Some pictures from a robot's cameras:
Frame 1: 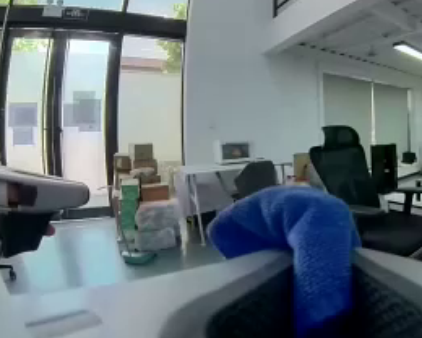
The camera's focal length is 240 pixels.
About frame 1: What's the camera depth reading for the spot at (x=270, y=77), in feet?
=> approximately 12.1 feet
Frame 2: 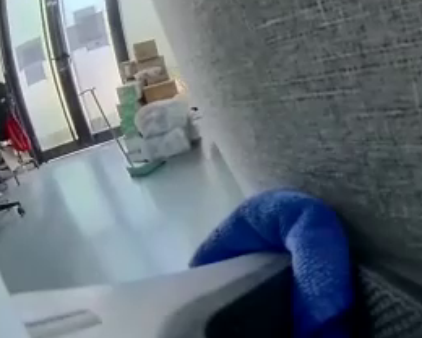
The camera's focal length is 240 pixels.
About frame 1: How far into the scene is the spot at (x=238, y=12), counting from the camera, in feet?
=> approximately 11.1 feet
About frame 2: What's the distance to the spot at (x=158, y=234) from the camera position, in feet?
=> approximately 4.1 feet
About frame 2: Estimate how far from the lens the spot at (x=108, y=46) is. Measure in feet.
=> approximately 9.9 feet
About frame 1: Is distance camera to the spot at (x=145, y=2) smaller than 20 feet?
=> yes
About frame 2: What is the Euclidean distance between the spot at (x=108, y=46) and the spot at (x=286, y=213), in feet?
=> approximately 11.7 feet
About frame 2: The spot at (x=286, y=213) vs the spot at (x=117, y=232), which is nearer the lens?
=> the spot at (x=286, y=213)
